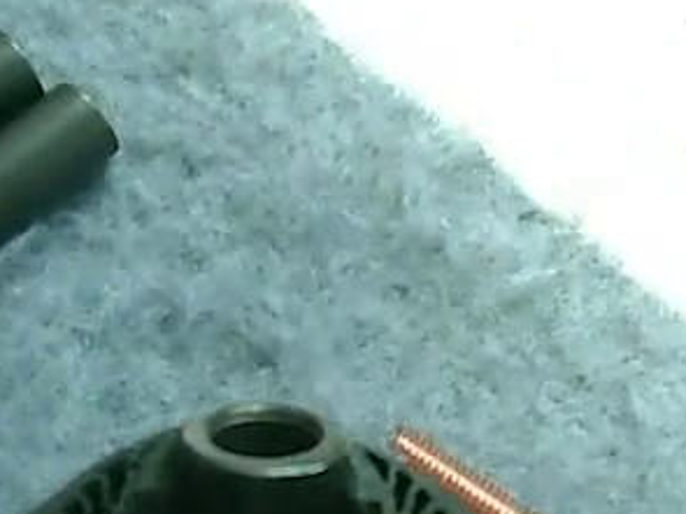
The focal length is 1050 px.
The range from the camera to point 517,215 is 22.7 centimetres.
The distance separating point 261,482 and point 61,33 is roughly 15.3 centimetres.
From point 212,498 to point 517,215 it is 13.5 centimetres.
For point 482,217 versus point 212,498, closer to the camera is point 212,498.
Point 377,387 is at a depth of 20.7 centimetres.
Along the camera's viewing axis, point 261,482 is 10.5 centimetres out.
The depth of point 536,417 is 20.9 centimetres.
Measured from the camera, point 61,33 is 22.9 centimetres away.
